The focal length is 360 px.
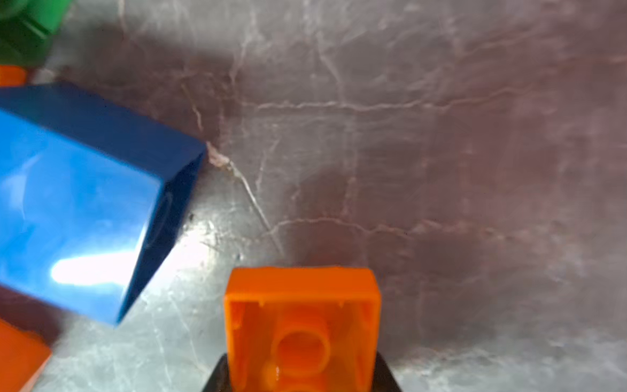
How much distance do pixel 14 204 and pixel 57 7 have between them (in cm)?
4.7

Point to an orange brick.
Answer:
(301, 304)

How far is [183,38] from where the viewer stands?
0.278 ft

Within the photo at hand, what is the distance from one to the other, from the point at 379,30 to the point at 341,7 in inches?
0.41

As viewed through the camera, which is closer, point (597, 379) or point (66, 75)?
point (66, 75)

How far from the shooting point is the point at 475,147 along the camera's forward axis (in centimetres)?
9.6

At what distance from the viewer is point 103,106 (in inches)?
3.24

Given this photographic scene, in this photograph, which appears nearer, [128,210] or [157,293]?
[128,210]

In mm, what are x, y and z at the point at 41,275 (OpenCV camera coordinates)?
(-53, 14, 68)

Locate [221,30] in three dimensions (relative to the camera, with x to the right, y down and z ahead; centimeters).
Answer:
(-2.3, -3.8, 8.5)

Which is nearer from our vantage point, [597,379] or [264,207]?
[264,207]

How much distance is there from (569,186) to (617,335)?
4.9 centimetres

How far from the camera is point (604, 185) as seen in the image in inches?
3.96

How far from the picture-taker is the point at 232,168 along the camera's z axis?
0.10 meters

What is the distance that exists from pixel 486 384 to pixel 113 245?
11.4 cm

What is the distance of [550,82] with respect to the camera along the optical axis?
3.61 inches

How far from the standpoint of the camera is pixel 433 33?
87 mm

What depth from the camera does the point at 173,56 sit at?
3.38 inches
